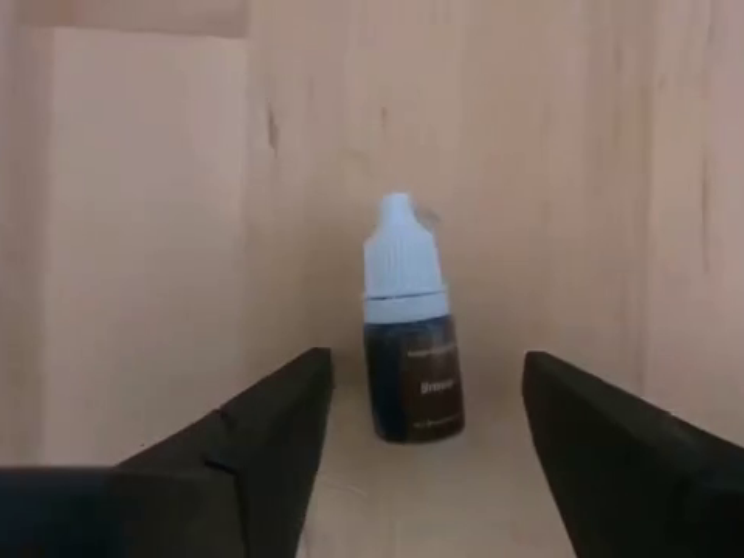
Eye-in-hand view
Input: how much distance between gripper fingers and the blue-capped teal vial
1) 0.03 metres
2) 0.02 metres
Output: 2
